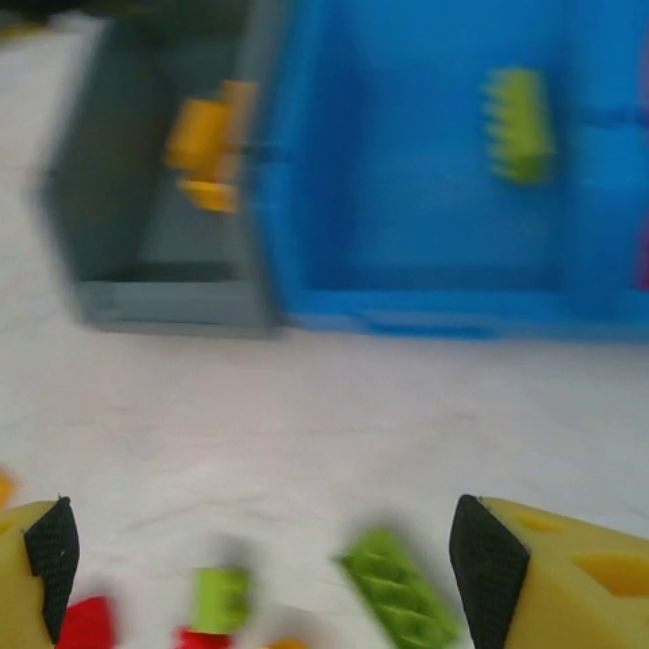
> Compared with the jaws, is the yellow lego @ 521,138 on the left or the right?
Looks like right.
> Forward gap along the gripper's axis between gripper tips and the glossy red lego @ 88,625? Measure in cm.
Around 14.0 cm forward.
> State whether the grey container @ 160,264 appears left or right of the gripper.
Left, no doubt.
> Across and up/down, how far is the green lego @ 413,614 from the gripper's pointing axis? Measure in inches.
Aligning the claw with the green lego @ 413,614 in the gripper frame takes 2.9 in to the right and 6.5 in down.
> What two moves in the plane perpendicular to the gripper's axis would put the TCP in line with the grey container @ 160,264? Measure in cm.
Shift 7.8 cm to the left and 7.0 cm down.
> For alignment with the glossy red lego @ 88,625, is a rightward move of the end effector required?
nope
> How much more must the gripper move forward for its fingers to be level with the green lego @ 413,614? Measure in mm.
100 mm more.
